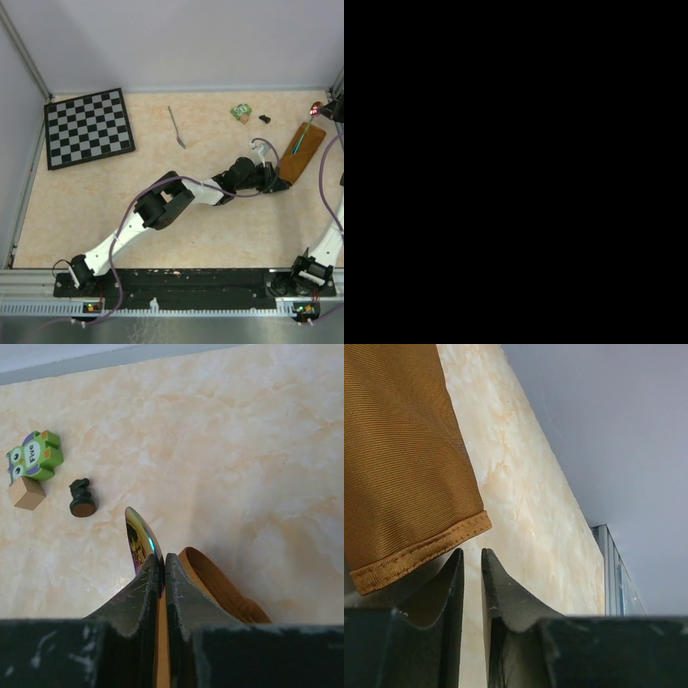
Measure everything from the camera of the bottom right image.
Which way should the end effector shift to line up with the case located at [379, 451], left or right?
Left.
